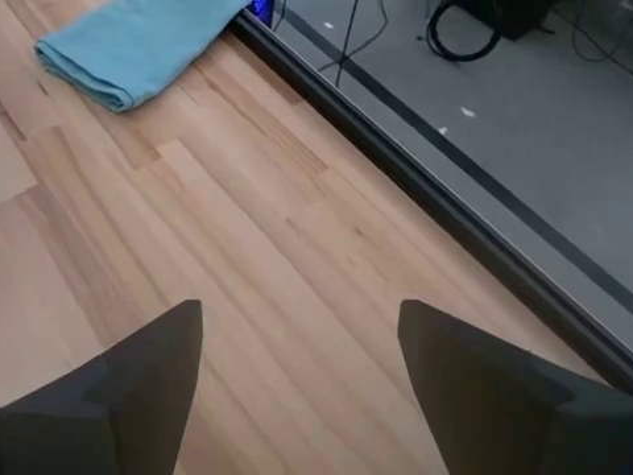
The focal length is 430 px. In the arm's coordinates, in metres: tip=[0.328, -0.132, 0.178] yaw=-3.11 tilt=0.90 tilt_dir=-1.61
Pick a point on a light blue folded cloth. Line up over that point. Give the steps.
Light blue folded cloth: at (133, 53)
Going straight down, the gripper lands at: (258, 424)
Offset right in the image: about -0.126 m
Offset up in the image: about 0.328 m
Image right, in the arm's axes = (cos(yaw), sin(yaw)) = (cos(-3.11), sin(-3.11)) = (-1.000, -0.032)
Image up, in the arm's axes = (-sin(yaw), cos(yaw)) = (0.032, -1.000)
Move = offset right * image right + offset up * image up = -0.126 * (-1.000, -0.032) + 0.328 * (0.032, -1.000) = (0.136, -0.324) m
Goal = tip + move = (0.328, -0.132) + (0.136, -0.324) = (0.464, -0.456) m
Distance to move = sqrt(0.136^2 + (-0.324)^2) = 0.351 m
Lined up already (within 0.02 m)? 0.351 >= 0.02, so no
